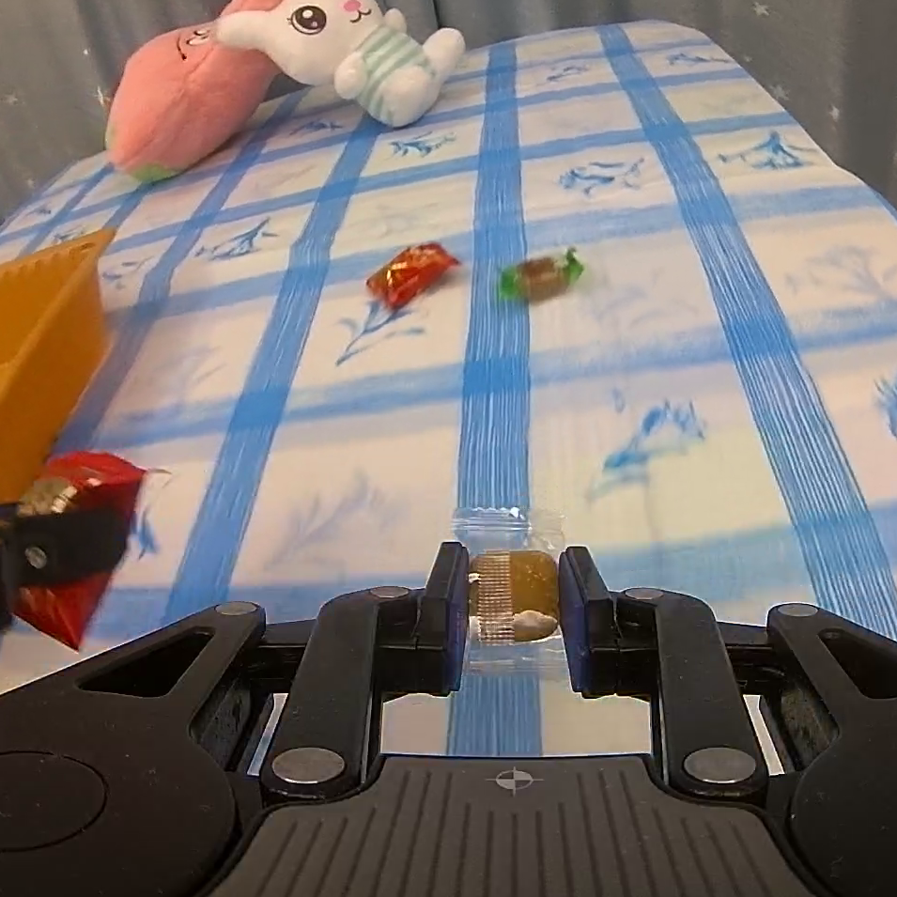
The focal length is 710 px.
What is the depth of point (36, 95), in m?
0.739
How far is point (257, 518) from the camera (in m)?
0.272
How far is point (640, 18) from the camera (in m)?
0.753
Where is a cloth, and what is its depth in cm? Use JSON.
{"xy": [762, 403], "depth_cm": 26.6}
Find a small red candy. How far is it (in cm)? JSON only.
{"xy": [412, 268], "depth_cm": 35.8}
